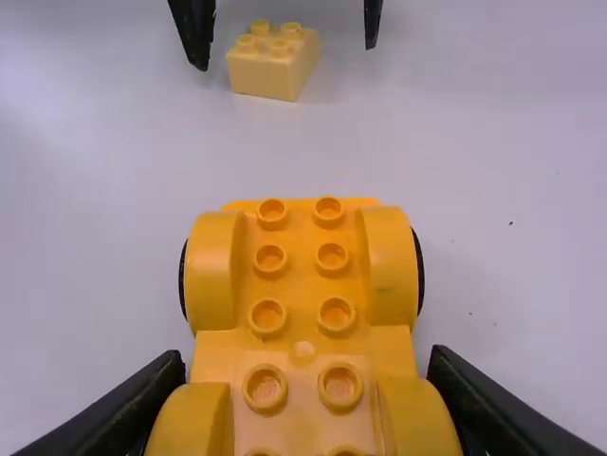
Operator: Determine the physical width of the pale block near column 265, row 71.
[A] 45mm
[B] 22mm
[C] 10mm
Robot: A
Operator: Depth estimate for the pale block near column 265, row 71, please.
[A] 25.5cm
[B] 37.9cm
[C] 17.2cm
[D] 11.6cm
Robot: C
